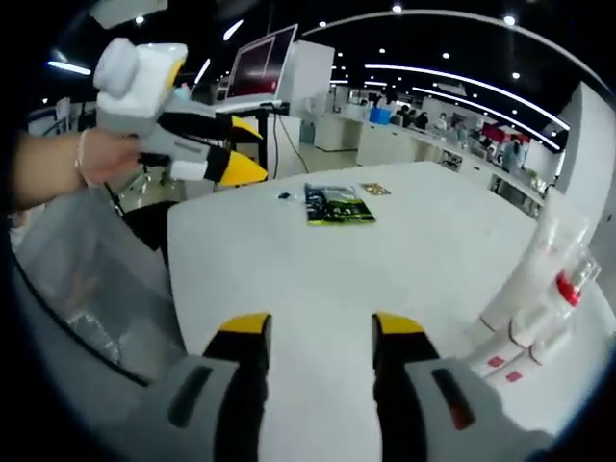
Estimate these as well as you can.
- depth of the point at (278, 303)
Report lengths in cm. Digits only.
= 20.1
- Depth estimate for the desk seen at (385, 269), please. Report lengths in cm. Digits only.
= 25.7
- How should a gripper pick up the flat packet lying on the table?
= It should grasp the packet gently by an edge, so that the packaging is not crushed or torn.
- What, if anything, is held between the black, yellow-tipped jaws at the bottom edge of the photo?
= Nothing; the jaws are empty.
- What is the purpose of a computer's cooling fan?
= A cooling fan moves air across the components to carry away heat and prevent overheating.
- What's the distance from my viewpoint to the point at (422, 208)? Report lengths in cm. Digits only.
= 42.8
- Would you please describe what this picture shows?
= The picture shows a wide-angle view of a white table bearing a few small packets and some white containers, with a second yellow-tipped gripper at the left and a large, brightly lit room with people in the background.
- Checking: how far is the point at (361, 181) from my camera right now? Report lengths in cm. Digits only.
= 51.8
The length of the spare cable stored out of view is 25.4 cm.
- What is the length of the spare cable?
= 25.4 cm
